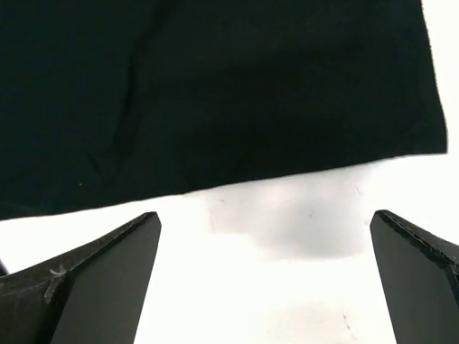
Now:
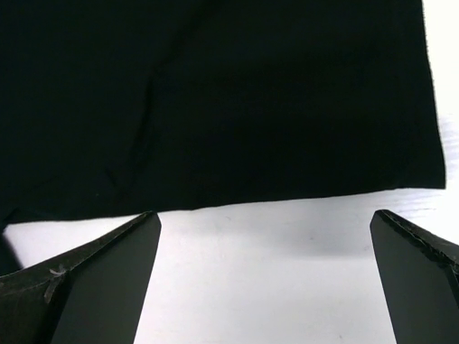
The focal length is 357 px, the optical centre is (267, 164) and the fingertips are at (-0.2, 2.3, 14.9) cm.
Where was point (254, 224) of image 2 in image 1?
[249, 206]
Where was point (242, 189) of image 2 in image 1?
[235, 168]
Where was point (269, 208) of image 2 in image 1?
[265, 187]
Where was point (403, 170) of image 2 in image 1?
[403, 137]
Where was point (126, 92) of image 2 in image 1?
[106, 72]
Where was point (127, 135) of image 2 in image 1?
[110, 119]
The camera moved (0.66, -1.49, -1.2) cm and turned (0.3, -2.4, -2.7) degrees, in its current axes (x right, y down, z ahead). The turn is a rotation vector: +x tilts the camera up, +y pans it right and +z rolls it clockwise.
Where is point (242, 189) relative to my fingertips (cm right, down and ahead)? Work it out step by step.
Match in image 1: (235, 168)
Lens distortion: small
Without the rotation = (235, 168) rotated by (-0.3, 2.4, 2.7) degrees = (250, 169)
Shift in y = 169 - 189 = -20 px
Pixels from centre = 169 - 164 = 5 px
Depth = (focal length * move down - pixels from centre * move ahead) / shift = (357 * (-1.49) - 5 * (-1.2)) / (-20) = (-531.93 - (-6)) / (-20) = -525.93 / (-20) = 26.3 cm
Right of the camera = (x - centre x) * depth / focal length = (242 - 267) * 26.3 / 357 = -1.8 cm
Down from the camera = (y - centre y) * depth / focal length = (189 - 164) * 26.3 / 357 = 1.8 cm
From the fingertips = (right, down, depth) - fingertips = (-1.8, 1.8, 26.3) - (-0.2, 2.3, 14.9) = (-1.6, -0.5, 11.4) cm
Between the fingers? no
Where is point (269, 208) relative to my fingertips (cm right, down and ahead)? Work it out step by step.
Match in image 1: (265, 187)
Lens distortion: small
Without the rotation = (265, 187) rotated by (-0.3, 2.4, 2.7) degrees = (279, 189)
Shift in y = 189 - 208 = -19 px
Pixels from centre = 189 - 164 = 25 px
Depth = (focal length * move down - pixels from centre * move ahead) / shift = (357 * (-1.49) - 25 * (-1.2)) / (-19) = (-531.93 - (-30)) / (-19) = -501.93 / (-19) = 26.4 cm
Right of the camera = (x - centre x) * depth / focal length = (269 - 267) * 26.4 / 357 = 0.1 cm
Down from the camera = (y - centre y) * depth / focal length = (208 - 164) * 26.4 / 357 = 3.3 cm
From the fingertips = (right, down, depth) - fingertips = (0.1, 3.3, 26.4) - (-0.2, 2.3, 14.9) = (0.3, 1.0, 11.5) cm
Between the fingers? no
